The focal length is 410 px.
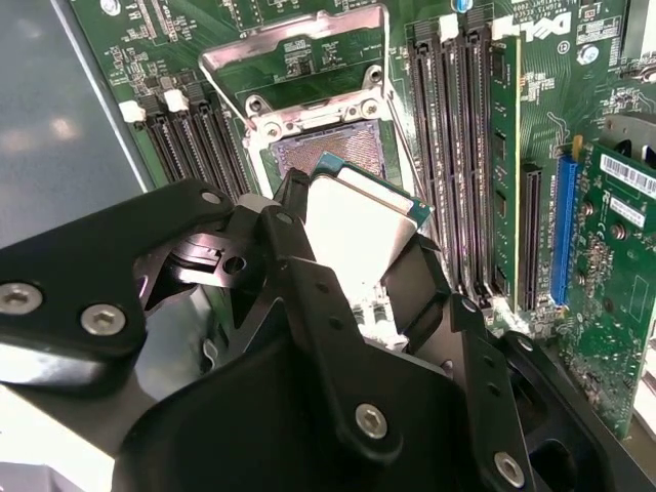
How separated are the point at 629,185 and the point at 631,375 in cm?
8.8

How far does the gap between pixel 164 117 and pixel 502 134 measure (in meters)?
0.148

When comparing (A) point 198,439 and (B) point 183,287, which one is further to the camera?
(B) point 183,287

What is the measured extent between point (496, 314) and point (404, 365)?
0.621 feet

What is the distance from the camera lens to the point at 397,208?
0.145 metres

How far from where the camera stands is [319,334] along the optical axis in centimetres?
7.8

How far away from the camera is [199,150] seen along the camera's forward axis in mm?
194

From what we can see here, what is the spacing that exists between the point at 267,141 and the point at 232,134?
17 mm

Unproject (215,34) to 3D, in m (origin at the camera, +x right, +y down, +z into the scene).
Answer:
(-0.047, -0.089, 0.171)

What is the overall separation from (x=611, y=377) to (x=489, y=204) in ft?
0.341

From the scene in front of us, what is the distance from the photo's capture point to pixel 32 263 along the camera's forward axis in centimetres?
7.0

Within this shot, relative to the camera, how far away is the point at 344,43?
173 mm

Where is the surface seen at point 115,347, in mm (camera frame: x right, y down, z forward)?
(-34, 17, 64)

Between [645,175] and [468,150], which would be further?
[468,150]

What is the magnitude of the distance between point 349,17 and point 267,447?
116 millimetres

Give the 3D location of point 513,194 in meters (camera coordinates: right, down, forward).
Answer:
(0.082, -0.022, 0.179)

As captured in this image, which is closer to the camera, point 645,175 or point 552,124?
point 645,175

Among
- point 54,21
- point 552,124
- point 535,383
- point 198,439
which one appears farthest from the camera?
point 552,124

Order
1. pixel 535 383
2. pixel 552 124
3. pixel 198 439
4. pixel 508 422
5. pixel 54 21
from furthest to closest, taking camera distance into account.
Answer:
1. pixel 552 124
2. pixel 54 21
3. pixel 535 383
4. pixel 508 422
5. pixel 198 439

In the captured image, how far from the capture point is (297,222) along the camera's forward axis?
0.118 m

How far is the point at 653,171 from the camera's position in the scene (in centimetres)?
14.4

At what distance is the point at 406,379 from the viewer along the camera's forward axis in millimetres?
83

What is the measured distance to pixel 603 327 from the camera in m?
0.196
